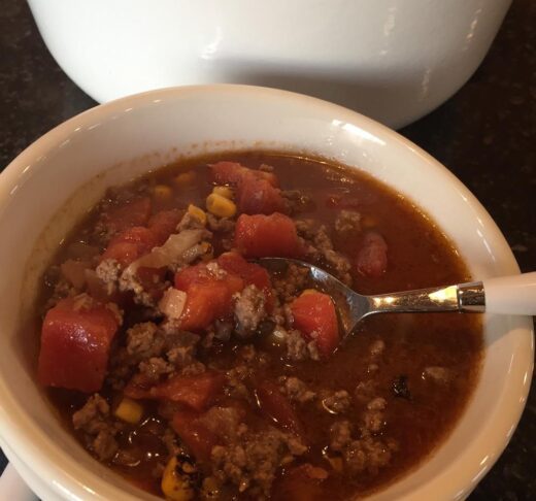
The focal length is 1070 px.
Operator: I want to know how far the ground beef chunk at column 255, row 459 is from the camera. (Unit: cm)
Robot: roughly 28.8 cm
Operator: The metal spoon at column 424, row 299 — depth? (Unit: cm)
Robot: roughly 30.8 cm
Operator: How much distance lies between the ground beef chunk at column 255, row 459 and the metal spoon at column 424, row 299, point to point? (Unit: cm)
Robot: roughly 6.7 cm
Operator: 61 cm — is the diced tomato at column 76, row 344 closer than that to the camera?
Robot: yep
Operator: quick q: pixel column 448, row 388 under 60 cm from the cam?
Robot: yep
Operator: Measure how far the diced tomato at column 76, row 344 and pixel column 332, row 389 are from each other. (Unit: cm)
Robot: roughly 7.4 cm
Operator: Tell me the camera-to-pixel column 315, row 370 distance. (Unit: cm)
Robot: roughly 31.4 cm
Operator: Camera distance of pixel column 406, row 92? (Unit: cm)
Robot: roughly 37.2 cm
